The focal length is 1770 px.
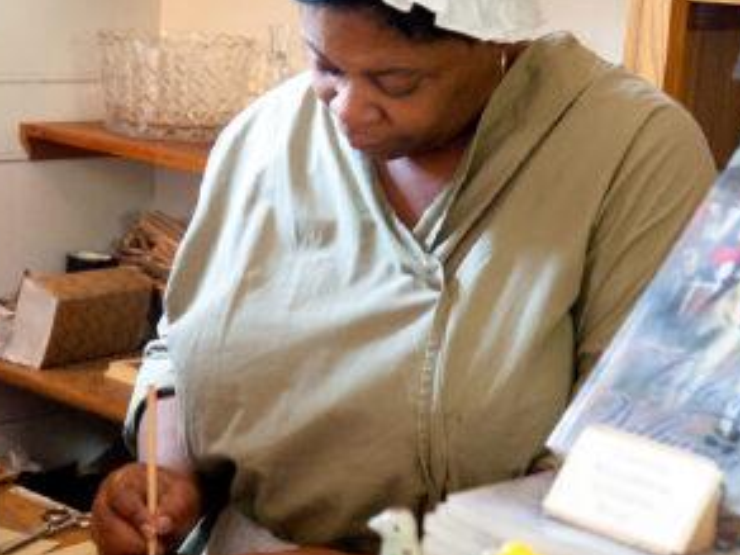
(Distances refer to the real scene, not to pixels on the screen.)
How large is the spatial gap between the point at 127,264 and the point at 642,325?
8.74ft

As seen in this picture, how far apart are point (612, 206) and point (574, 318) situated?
0.12 metres

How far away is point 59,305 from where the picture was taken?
3498 millimetres

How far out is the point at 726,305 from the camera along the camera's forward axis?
1.25 m

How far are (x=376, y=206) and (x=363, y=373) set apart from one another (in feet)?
0.60

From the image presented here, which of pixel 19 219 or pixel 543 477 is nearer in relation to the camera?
pixel 543 477

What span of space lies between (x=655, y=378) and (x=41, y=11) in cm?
279

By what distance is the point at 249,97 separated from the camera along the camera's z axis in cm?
362

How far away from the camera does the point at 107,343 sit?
363cm

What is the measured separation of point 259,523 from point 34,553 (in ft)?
0.88

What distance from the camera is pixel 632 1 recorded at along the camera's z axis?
2.74m

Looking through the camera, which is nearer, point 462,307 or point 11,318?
point 462,307

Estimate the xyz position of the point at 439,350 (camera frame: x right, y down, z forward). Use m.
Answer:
(0.07, 0.08, 1.82)

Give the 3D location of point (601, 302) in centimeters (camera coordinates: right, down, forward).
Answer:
(23, 3, 180)

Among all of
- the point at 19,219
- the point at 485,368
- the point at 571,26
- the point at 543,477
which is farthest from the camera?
the point at 19,219

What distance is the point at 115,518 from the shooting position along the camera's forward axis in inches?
72.9

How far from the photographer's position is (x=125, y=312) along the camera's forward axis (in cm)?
363

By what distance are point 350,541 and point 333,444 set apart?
11cm

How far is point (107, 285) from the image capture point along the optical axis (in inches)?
142

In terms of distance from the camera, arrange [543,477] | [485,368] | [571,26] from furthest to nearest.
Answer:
[571,26], [485,368], [543,477]

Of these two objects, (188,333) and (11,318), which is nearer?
(188,333)

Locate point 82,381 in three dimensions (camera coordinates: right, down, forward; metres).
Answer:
(-0.57, 0.21, 3.49)

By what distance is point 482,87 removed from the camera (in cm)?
184
